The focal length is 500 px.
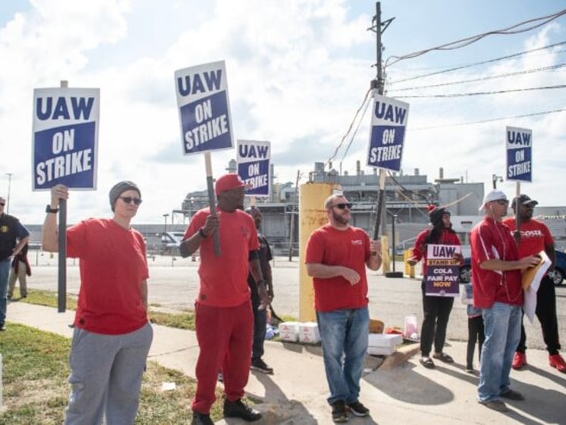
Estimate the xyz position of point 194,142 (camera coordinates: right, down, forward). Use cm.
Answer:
(-79, -62, 441)

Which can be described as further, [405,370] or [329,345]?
[405,370]

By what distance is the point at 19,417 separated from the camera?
388 centimetres

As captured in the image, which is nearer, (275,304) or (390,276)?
(275,304)

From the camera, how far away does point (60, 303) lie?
3.76 m

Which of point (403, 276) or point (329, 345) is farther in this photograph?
point (403, 276)

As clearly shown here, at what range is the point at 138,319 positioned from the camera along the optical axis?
3.26 m

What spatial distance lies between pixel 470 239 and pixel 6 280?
667 cm

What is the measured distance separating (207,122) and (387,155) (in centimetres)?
246

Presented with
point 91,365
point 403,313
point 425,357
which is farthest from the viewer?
point 403,313

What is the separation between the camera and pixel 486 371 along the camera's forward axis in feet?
15.1

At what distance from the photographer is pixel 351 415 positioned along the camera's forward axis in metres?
4.34

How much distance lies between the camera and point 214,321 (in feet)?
13.0

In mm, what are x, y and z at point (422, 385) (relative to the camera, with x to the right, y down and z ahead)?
(1468, 1819, 5278)

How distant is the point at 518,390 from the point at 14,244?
713 cm

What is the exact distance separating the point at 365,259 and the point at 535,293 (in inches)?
66.0

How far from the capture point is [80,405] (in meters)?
3.02

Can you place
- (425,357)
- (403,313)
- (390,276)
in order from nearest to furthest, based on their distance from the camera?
1. (425,357)
2. (403,313)
3. (390,276)

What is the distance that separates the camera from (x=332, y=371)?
4327mm

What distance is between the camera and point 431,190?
6786 cm

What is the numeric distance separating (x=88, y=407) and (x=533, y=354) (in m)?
5.83

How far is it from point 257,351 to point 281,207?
65282 millimetres

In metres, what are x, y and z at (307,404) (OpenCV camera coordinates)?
(0.22, 1.76, 4.58)
